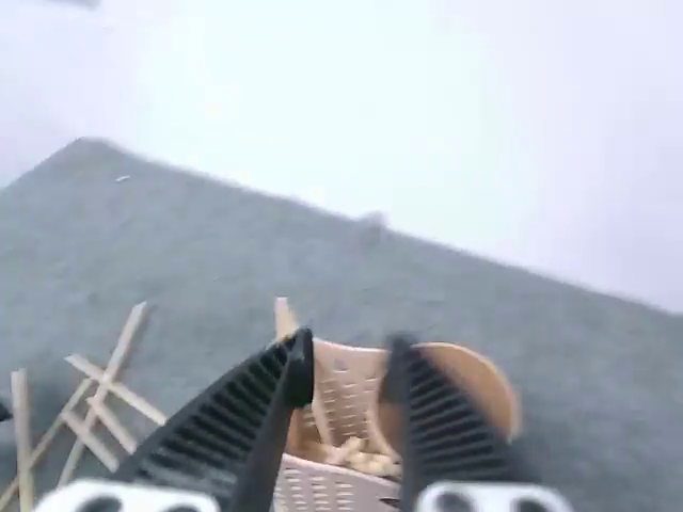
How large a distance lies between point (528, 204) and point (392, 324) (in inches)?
7.36

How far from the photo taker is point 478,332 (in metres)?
0.465

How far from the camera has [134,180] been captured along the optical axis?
652 millimetres

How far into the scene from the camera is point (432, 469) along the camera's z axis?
3.22 inches

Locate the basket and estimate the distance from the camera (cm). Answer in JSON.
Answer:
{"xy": [342, 428], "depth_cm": 35.6}

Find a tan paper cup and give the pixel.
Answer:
(470,385)

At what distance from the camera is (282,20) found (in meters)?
0.487

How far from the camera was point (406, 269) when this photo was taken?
522 millimetres

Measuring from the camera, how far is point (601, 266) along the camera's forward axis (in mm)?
495

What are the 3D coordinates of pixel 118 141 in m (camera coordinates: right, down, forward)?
(-0.324, -0.162, 0.725)

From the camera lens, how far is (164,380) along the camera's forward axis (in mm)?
451

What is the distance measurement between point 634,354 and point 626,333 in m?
0.023

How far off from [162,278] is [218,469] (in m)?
0.484

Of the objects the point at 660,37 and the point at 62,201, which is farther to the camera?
the point at 62,201

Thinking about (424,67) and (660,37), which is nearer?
(660,37)

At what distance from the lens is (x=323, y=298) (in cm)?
50.3

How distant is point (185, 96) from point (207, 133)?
52mm

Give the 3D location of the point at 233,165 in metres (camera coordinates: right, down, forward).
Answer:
(-0.139, -0.113, 0.650)
